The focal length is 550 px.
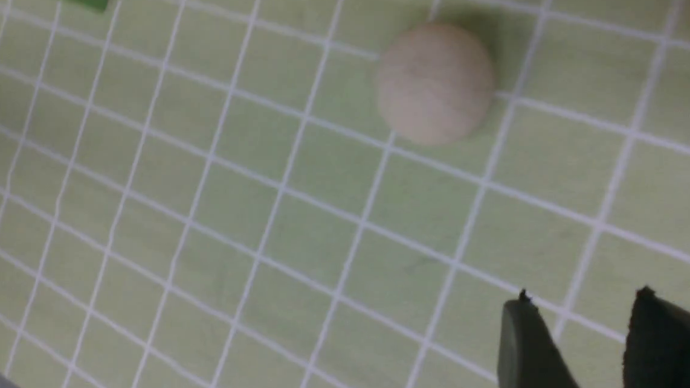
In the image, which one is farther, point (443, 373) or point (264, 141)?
point (264, 141)

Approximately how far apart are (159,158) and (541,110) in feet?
0.715

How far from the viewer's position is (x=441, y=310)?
24.9cm

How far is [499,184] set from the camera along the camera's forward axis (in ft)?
0.792

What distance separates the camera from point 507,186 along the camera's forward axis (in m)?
0.240

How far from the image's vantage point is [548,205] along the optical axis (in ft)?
0.758

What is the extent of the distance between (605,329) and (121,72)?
1.012ft

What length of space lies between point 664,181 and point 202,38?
0.250m

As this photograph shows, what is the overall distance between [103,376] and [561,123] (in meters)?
0.306

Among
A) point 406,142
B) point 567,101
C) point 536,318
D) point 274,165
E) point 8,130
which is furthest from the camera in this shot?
point 8,130

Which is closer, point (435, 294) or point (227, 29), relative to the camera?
point (435, 294)

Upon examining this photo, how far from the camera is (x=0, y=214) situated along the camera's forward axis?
1.322 feet

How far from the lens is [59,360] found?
0.368m

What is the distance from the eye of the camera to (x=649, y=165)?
8.50 inches

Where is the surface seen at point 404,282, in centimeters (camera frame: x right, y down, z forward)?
(2.8, 4.2, 25.8)

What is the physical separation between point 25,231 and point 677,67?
400mm

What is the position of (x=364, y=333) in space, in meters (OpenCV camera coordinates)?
(0.010, 0.069, 0.266)

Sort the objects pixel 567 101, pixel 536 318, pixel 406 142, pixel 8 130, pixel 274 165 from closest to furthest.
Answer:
pixel 536 318
pixel 567 101
pixel 406 142
pixel 274 165
pixel 8 130

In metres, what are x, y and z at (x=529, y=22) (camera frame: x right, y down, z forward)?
(0.081, -0.075, 0.239)

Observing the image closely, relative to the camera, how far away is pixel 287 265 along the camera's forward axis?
28.8cm

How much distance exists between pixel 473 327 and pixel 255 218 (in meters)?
0.129

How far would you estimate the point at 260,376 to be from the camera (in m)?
0.293

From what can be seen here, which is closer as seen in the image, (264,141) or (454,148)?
(454,148)
